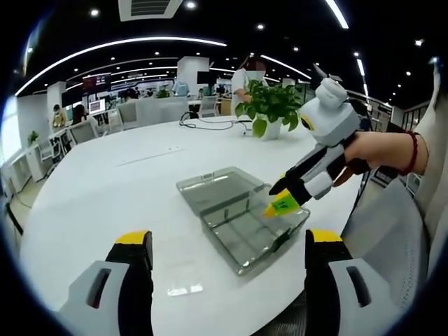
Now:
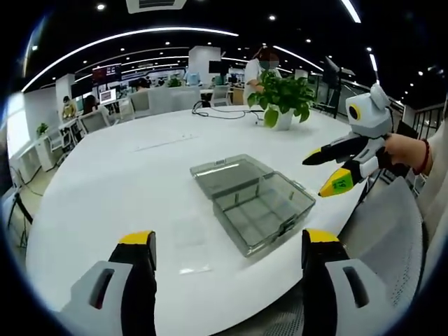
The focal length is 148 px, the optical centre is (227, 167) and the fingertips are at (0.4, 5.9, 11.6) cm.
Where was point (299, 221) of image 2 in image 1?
[293, 235]
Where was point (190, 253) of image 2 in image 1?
[180, 273]
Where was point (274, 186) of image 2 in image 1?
[264, 199]
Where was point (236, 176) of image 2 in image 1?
[225, 190]
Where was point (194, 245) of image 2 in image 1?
[184, 265]
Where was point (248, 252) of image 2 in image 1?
[240, 271]
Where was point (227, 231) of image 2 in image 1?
[217, 249]
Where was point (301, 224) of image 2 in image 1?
[296, 238]
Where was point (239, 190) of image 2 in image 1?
[228, 205]
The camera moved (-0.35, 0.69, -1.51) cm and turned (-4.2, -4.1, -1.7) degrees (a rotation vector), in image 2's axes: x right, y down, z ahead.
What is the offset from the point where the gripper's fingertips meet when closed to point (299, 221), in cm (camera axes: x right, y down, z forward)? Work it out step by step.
Match in image 1: (293, 235)
Lens distortion: too large to triangulate
Depth ≈ 23.3 cm
Right of the camera ≈ 13.1 cm
Down from the camera ≈ 9.9 cm
From the fingertips = (right, down, depth) − fingertips = (13.1, 9.9, 23.3) − (0.4, 5.9, 11.6) = (12.7, 4.0, 11.7) cm
If I closed now, would that point be between the fingertips? no
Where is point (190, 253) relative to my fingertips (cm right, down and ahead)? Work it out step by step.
Match in image 1: (180, 273)
Lens distortion: too large to triangulate
Depth ≈ 19.7 cm
Right of the camera ≈ -5.8 cm
Down from the camera ≈ 13.5 cm
From the fingertips = (right, down, depth) − fingertips = (-5.8, 13.5, 19.7) − (0.4, 5.9, 11.6) = (-6.2, 7.6, 8.1) cm
If I closed now, would that point be between the fingertips? no
